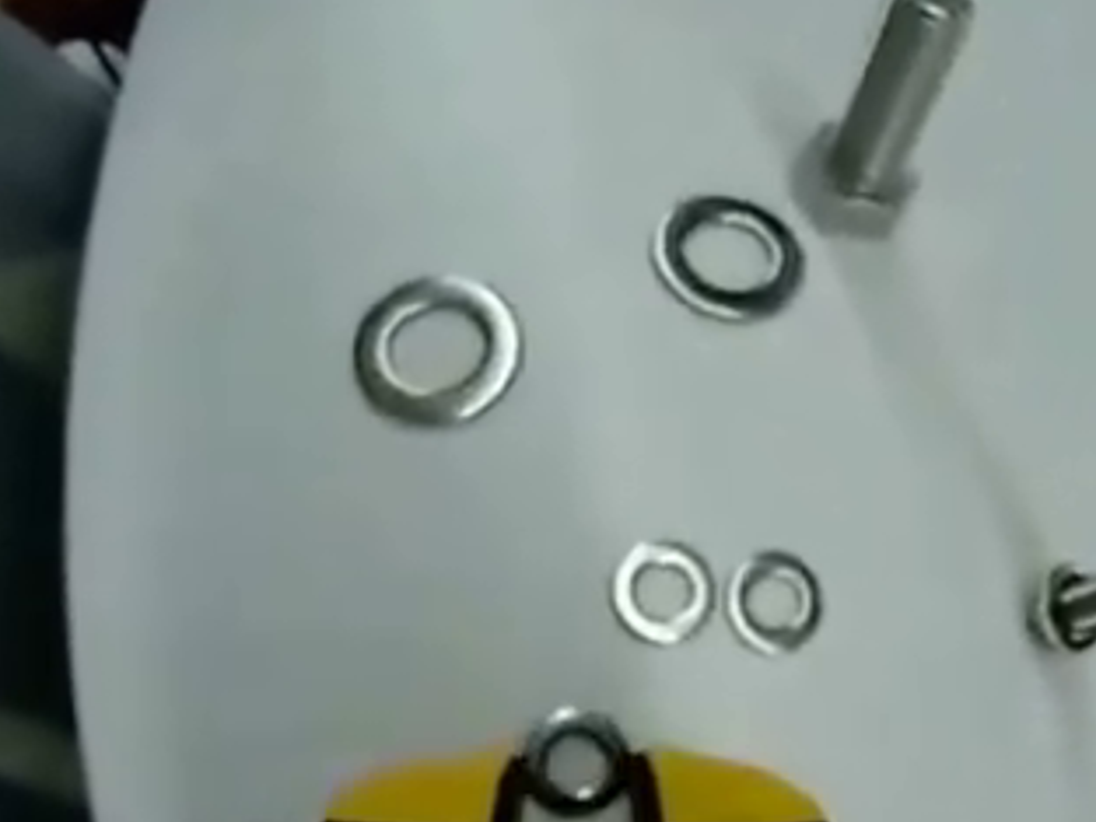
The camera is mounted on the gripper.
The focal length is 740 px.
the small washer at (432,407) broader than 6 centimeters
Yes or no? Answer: no
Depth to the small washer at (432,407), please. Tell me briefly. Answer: The small washer at (432,407) is at a depth of 0.153 meters.
